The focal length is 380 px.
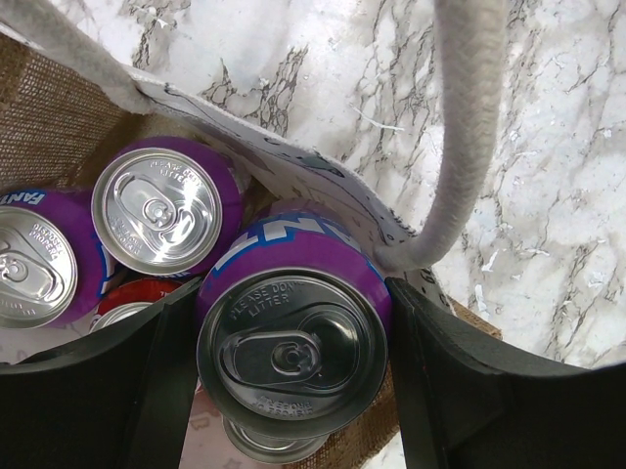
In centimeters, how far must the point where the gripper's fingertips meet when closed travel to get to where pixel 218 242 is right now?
4.4

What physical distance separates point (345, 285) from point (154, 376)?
58 millimetres

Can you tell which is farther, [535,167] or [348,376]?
[535,167]

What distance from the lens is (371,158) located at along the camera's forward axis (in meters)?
0.277

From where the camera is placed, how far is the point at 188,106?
14.8 cm

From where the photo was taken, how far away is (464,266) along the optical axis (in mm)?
297

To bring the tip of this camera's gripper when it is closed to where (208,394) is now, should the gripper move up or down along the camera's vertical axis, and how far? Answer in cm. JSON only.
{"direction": "down", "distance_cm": 3.0}

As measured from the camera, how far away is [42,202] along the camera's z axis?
164 mm

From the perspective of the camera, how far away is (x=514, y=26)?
26.7 centimetres

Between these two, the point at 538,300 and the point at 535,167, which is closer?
the point at 535,167

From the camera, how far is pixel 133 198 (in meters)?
0.159

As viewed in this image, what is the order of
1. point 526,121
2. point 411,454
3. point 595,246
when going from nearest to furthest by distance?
point 411,454 → point 526,121 → point 595,246

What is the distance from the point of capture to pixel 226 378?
0.118 metres

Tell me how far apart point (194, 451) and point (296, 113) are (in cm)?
21.6

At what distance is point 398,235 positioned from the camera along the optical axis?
145 millimetres

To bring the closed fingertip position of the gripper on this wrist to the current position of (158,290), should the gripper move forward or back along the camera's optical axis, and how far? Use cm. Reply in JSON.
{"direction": "forward", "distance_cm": 2.6}

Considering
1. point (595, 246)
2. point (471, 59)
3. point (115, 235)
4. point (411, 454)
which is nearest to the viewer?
point (471, 59)

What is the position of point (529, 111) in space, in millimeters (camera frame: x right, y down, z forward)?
(156, -94, 278)

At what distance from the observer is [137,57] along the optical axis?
0.831 ft

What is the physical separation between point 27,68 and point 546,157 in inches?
12.36

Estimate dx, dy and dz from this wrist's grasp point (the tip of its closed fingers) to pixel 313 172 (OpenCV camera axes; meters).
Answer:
(0.006, -0.047, 0.016)

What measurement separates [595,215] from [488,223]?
0.087 metres

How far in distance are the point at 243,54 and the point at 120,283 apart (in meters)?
0.170

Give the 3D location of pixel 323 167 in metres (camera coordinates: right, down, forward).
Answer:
(0.003, -0.029, 0.154)

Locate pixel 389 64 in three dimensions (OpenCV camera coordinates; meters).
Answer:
(0.051, -0.122, 0.266)

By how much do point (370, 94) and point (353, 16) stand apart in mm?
52

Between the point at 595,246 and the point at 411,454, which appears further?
the point at 595,246
